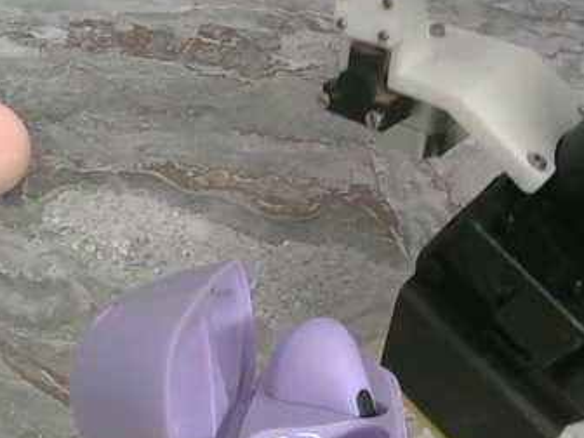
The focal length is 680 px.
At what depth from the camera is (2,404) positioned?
0.224m

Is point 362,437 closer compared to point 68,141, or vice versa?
point 362,437

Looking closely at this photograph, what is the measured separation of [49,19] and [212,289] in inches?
12.56

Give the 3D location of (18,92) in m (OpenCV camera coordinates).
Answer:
(-0.125, -0.057, 0.314)

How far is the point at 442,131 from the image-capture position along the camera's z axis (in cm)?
19.4

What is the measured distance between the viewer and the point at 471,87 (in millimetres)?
174

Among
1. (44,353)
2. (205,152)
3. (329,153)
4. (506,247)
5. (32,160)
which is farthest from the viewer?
(329,153)

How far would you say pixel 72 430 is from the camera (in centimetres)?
22.6

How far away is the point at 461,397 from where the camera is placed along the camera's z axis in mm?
181

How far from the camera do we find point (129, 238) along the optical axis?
0.283 m

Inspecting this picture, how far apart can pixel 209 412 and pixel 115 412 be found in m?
0.010

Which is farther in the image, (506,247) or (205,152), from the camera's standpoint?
(205,152)

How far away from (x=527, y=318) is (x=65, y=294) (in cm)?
17.1

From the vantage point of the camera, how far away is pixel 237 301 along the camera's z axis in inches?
3.21

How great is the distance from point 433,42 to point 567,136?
1.70 inches

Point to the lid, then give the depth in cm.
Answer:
(162, 383), 6.1 cm

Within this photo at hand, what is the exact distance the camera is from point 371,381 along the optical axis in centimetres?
7.8

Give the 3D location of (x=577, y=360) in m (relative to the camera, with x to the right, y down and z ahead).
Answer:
(0.074, 0.037, 0.174)
